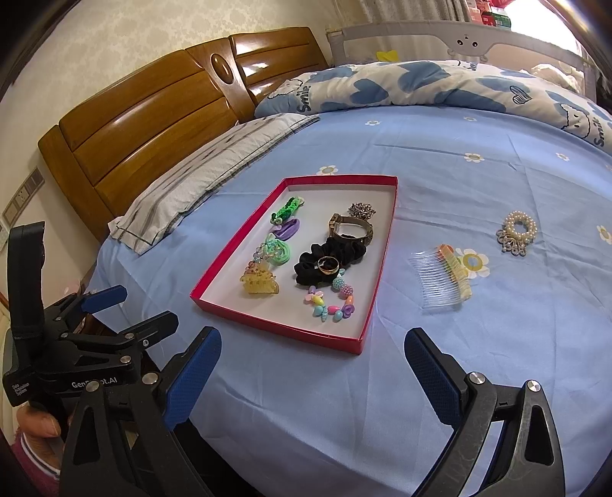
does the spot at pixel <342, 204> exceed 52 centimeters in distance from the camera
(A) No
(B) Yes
(A)
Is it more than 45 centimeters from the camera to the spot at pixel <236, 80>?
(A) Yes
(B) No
(A)
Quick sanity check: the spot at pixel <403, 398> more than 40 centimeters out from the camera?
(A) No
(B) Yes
(A)
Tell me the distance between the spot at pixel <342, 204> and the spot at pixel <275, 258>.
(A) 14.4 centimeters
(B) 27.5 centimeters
(A)
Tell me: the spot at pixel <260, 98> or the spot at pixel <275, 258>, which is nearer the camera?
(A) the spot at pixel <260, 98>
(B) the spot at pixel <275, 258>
(B)
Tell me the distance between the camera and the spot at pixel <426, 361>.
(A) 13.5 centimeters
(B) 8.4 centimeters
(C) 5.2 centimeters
(B)
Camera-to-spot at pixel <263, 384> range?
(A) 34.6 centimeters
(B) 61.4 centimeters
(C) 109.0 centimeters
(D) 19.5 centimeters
(D)
